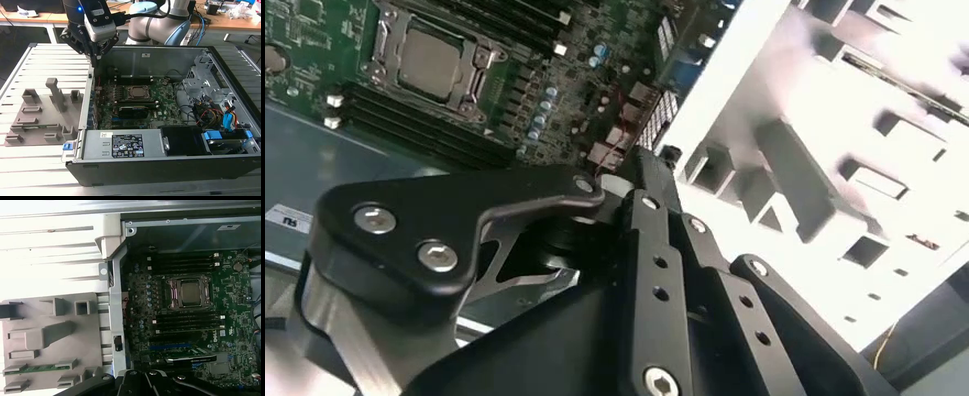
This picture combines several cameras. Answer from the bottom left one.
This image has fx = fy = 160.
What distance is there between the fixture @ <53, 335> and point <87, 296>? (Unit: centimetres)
12.7
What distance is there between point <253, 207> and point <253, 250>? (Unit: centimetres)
19.5
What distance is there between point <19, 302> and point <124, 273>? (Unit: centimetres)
24.7
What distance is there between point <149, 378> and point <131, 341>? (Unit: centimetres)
24.6
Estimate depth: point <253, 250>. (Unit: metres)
0.371
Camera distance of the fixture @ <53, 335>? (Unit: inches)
10.4
